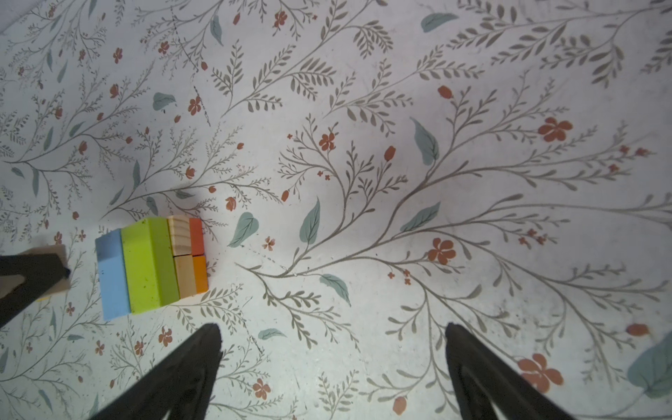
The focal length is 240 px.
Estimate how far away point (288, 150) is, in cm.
18.8
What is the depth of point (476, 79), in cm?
14.9
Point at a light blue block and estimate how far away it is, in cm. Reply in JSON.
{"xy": [111, 276], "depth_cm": 17.7}
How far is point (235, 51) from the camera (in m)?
0.213
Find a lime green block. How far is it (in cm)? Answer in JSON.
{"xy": [145, 265], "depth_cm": 16.6}
